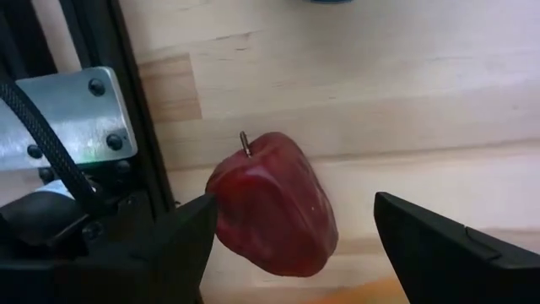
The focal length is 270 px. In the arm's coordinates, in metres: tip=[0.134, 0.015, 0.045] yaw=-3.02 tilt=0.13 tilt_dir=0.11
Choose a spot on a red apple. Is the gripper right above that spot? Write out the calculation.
Red apple: at (274, 203)
Spot straight below the gripper: (300, 169)
Gap right in the image ≈ -0.011 m
Gap up in the image ≈ -0.011 m
Image right, in the arm's axes = (cos(yaw), sin(yaw)) = (cos(-3.02), sin(-3.02)) = (-0.993, -0.121)
Image up, in the arm's axes = (-sin(yaw), cos(yaw)) = (0.121, -0.993)
Move = gap right × image right + gap up × image up = -0.011 × (-0.993, -0.121) + (-0.011) × (0.121, -0.993) = (0.010, 0.012) m
New position = tip + move = (0.134, 0.015) + (0.010, 0.012) = (0.144, 0.027) m
Length of the move = √(0.010² + 0.012²) = 0.016 m
Lined up (within 0.02 m)? 0.016 < 0.02, so yes
